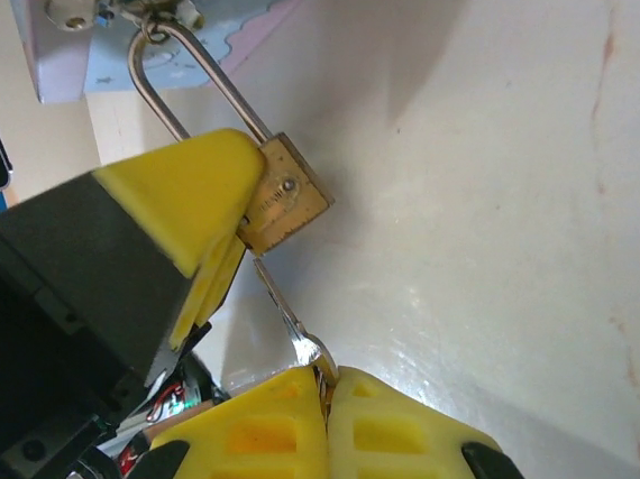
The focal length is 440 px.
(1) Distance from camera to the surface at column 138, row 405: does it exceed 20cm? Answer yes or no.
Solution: no
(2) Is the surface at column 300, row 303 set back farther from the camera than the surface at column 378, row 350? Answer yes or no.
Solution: yes
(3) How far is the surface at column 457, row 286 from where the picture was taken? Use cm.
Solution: roughly 11.0cm
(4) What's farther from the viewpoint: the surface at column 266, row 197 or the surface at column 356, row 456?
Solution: the surface at column 266, row 197
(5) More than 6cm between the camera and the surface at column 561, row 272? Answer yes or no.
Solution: yes
